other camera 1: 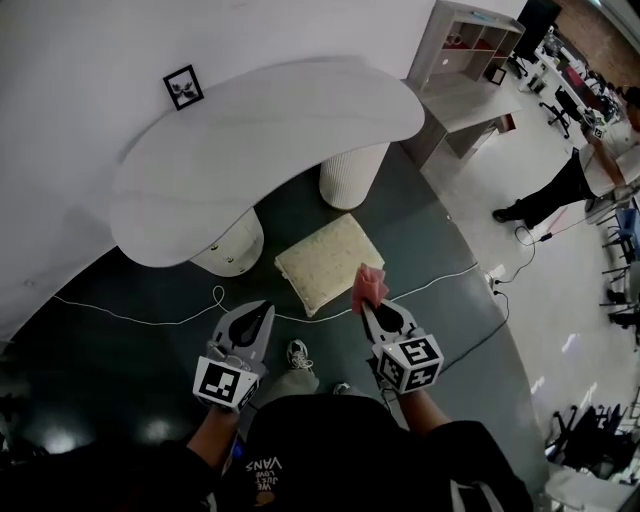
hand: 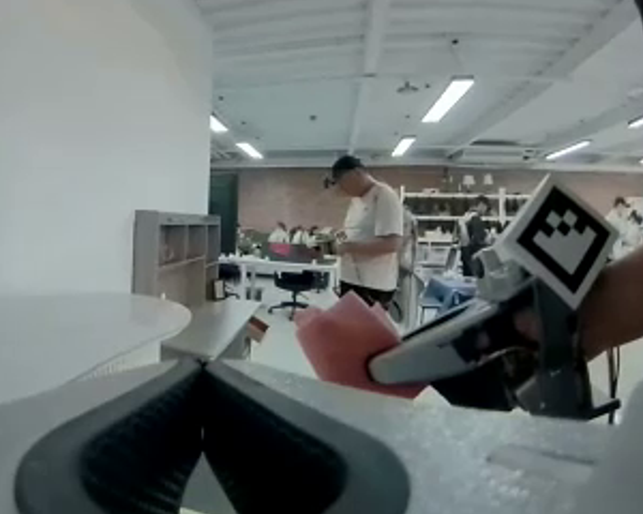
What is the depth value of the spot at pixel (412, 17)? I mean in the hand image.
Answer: 2.30 m
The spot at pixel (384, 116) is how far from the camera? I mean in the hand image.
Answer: 4.69 m
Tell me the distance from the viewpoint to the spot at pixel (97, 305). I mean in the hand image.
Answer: 0.76 m
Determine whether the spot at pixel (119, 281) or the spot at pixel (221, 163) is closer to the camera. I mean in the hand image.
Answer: The spot at pixel (119, 281)
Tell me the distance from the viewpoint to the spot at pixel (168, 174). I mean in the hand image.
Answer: 1.63 m
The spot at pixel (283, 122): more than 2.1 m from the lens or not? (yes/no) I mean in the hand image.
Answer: Yes
